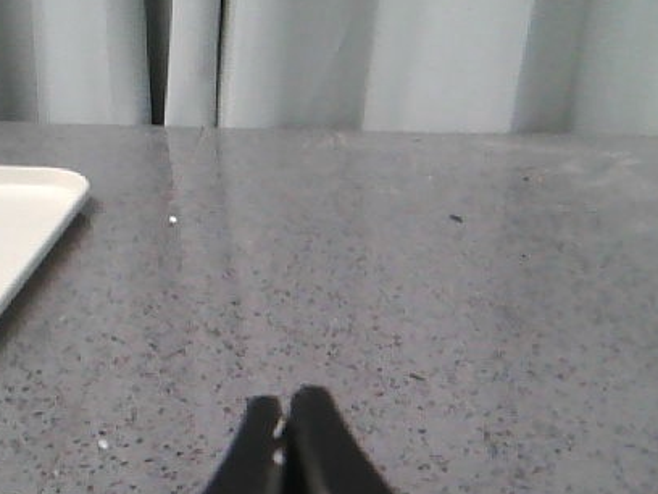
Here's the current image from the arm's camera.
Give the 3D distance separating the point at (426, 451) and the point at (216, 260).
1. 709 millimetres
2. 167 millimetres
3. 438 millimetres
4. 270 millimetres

2

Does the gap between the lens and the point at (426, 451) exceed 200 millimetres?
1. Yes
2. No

1

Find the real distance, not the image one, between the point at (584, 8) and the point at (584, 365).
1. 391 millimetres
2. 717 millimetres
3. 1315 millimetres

1

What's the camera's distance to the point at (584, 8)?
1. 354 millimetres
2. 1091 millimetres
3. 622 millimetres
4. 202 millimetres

3

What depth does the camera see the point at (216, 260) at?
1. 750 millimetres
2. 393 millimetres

2

